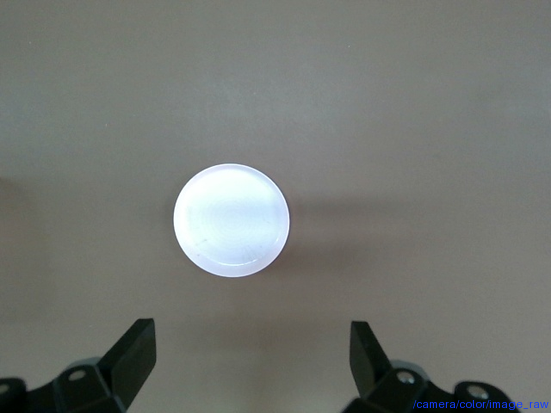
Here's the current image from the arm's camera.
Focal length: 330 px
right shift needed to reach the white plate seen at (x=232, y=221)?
No
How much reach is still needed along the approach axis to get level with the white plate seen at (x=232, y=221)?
0.386m
